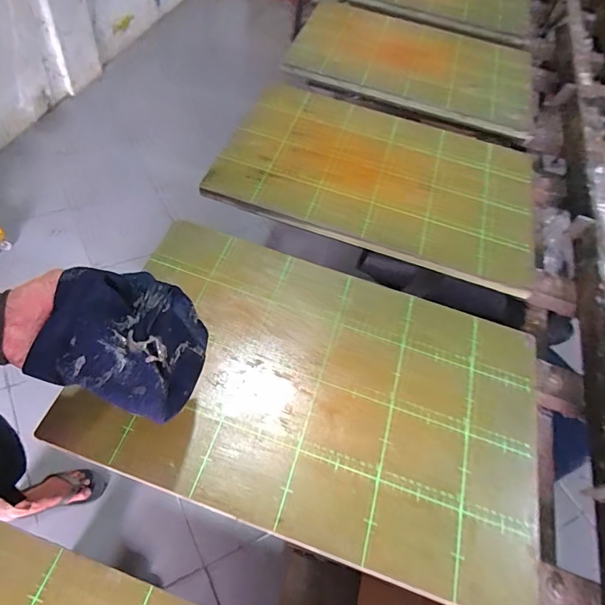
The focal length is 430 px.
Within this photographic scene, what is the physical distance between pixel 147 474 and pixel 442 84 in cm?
108.6

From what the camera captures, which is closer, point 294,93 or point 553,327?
point 294,93

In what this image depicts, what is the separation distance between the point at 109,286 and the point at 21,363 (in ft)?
0.369

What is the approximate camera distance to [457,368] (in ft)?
2.080

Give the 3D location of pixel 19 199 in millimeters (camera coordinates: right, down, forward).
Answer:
(-1215, -436, 1737)

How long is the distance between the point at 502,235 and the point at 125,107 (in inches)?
84.50

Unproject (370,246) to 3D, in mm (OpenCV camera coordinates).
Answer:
(111, -91, 749)

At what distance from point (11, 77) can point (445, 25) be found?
1673mm

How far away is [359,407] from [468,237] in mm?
390

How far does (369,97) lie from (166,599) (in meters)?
1.031

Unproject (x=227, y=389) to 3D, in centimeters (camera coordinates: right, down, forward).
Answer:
(-10.1, 11.7, 54.7)

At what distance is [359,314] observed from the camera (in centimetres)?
65.6

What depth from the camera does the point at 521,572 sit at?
1.588ft

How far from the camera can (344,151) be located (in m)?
0.872

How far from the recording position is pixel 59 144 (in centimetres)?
193.8

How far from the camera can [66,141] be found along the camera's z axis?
1973 millimetres

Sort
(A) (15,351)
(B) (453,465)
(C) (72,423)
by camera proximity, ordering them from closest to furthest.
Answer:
(A) (15,351), (C) (72,423), (B) (453,465)

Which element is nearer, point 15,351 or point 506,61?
point 15,351

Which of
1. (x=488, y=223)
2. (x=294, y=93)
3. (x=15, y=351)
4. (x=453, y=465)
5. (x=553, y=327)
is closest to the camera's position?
(x=15, y=351)

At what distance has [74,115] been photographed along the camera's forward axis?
2041 millimetres

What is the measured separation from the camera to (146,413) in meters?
0.359

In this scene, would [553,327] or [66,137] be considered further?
[66,137]

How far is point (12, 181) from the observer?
68.91 inches
